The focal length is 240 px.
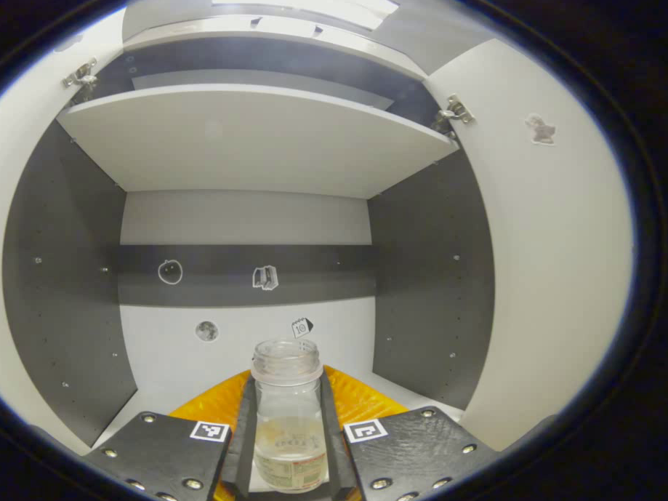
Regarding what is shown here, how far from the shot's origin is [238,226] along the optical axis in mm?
375

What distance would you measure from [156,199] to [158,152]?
0.139 meters

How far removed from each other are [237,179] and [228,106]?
0.597ft

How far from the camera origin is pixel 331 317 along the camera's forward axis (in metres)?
0.433

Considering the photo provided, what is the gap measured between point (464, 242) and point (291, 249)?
0.950 ft

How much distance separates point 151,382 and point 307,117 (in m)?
0.530

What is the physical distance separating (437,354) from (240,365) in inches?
13.17

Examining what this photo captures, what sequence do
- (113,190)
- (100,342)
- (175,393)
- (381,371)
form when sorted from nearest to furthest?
1. (100,342)
2. (113,190)
3. (175,393)
4. (381,371)

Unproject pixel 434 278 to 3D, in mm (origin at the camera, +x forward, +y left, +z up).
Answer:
(344, -162, -48)

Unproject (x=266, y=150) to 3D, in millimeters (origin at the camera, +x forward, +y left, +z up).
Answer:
(271, 83, 151)

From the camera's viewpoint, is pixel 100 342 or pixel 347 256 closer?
pixel 100 342

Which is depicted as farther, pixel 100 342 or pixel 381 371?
pixel 381 371

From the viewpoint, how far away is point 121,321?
0.824ft

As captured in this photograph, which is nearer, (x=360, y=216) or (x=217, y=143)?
(x=217, y=143)

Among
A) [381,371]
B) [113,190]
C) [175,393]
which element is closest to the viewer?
[113,190]

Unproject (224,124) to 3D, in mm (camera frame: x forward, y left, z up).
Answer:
(200, 113, 160)

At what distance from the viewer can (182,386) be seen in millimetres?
281

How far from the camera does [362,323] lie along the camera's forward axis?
463 millimetres

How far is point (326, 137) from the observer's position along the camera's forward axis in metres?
0.259

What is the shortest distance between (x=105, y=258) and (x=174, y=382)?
0.899 feet

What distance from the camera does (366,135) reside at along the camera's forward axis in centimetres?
26.0

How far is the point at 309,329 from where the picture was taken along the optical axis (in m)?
0.408

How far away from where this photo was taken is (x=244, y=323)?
1.169 feet
